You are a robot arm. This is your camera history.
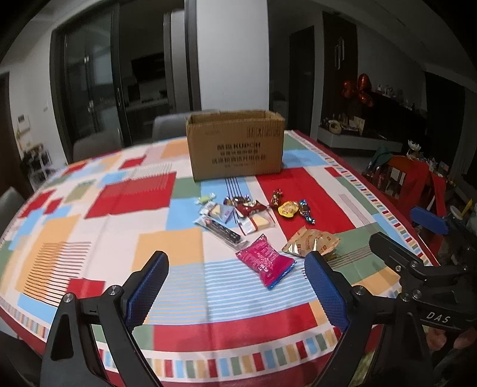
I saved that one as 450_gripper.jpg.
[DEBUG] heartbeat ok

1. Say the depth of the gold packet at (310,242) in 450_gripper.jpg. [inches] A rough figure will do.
10 inches
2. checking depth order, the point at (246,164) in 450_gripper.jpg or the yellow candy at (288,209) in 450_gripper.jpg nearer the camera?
the yellow candy at (288,209) in 450_gripper.jpg
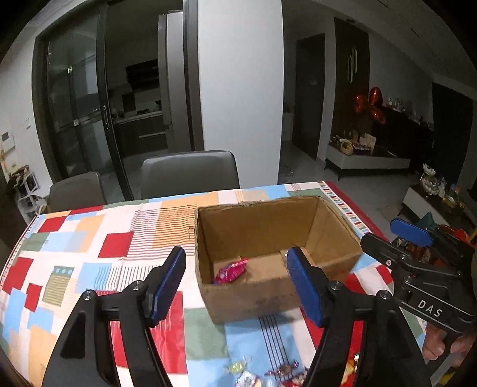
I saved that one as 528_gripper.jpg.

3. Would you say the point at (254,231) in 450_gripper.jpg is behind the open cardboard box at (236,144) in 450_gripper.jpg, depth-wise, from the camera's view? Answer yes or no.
no
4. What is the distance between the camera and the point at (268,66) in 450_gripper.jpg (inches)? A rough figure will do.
49 inches
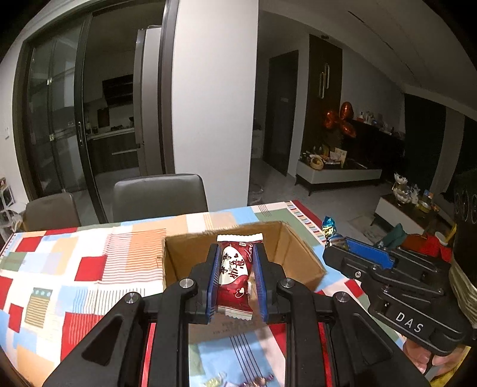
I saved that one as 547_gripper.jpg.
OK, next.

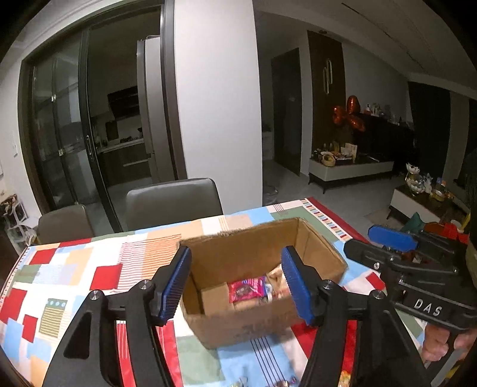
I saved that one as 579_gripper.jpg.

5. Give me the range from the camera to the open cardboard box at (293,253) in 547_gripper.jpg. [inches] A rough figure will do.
13 inches
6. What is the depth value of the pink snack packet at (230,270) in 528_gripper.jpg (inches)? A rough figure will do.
13 inches
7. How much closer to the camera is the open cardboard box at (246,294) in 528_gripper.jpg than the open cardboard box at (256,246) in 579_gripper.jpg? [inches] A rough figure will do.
5 inches
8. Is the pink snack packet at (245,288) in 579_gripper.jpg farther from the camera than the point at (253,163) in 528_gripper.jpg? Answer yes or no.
no
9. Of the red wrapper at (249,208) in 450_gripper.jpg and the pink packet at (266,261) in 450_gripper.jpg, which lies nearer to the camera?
the pink packet
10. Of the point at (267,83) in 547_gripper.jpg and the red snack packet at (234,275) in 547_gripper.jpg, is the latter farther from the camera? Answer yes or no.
no
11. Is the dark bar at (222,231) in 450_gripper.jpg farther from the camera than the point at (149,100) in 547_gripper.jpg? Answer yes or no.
no
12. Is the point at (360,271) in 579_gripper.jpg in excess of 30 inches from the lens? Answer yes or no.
no
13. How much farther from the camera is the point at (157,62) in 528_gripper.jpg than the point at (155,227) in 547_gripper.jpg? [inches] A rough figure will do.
68 inches
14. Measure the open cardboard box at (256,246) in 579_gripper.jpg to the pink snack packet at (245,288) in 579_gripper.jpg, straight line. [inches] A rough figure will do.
4 inches
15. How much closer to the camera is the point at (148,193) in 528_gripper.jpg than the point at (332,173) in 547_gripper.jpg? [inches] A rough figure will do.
65 inches
